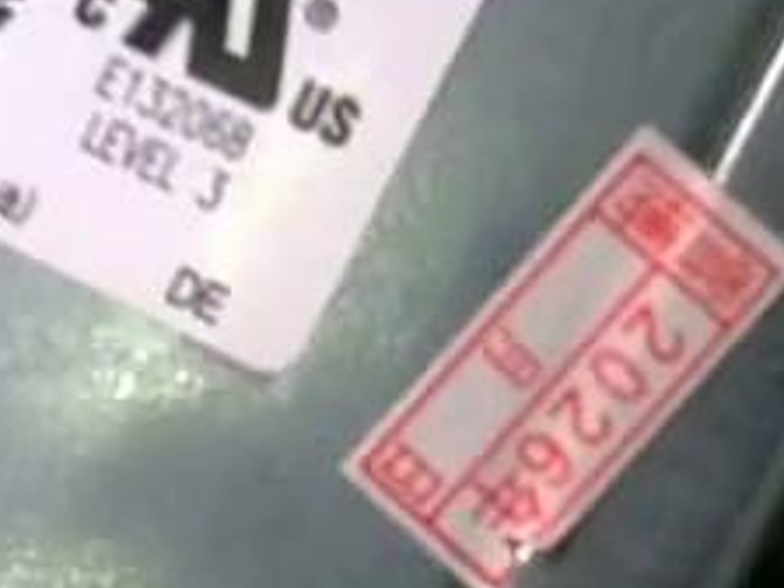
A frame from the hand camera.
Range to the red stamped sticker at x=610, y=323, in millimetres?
Roughly 45 millimetres

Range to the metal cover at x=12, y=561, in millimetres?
Roughly 46 millimetres

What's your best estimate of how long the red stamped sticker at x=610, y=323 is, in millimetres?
Roughly 15 millimetres

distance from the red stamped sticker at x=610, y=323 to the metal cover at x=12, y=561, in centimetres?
Roughly 2.1 centimetres

